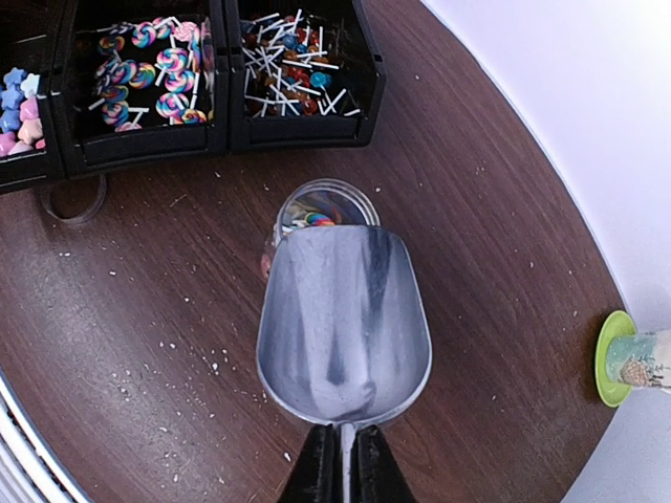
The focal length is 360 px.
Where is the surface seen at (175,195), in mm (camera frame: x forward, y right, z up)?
(296, -150, 49)

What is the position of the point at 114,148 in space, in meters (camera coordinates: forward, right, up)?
(0.207, -0.158, 0.070)

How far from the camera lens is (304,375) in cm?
11.5

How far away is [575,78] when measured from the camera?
0.372 m

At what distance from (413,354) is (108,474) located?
302 millimetres

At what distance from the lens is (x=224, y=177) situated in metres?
0.313

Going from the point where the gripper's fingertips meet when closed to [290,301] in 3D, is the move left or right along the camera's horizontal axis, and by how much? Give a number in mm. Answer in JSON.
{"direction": "left", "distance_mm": 21}

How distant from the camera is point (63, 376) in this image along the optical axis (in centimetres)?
23.1

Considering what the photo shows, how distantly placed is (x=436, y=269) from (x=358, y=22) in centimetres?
25.2

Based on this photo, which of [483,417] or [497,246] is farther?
[497,246]

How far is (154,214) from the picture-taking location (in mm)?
287

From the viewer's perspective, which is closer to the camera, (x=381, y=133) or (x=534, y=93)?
(x=381, y=133)

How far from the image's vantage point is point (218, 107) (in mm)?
220

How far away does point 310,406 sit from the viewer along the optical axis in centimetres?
10.4

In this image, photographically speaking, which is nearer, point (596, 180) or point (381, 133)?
point (381, 133)

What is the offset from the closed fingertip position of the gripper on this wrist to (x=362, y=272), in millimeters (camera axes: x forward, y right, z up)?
(53, 7, 45)

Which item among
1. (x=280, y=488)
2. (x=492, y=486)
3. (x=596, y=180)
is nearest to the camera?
(x=280, y=488)

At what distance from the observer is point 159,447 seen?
246 millimetres

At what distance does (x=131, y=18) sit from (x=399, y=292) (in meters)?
0.340

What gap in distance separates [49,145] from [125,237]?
0.377 feet

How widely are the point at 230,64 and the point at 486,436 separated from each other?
1.423 ft

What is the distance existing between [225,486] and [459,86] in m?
0.540

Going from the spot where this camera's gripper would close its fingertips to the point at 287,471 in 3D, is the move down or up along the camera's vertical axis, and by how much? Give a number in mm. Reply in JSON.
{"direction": "down", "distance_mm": 145}

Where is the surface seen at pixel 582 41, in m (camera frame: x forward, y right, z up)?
(0.333, 0.314, 0.270)

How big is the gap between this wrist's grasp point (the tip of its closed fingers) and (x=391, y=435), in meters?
0.257

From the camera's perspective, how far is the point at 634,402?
17.01 inches

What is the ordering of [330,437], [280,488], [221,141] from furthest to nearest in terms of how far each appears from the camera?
[280,488] → [221,141] → [330,437]
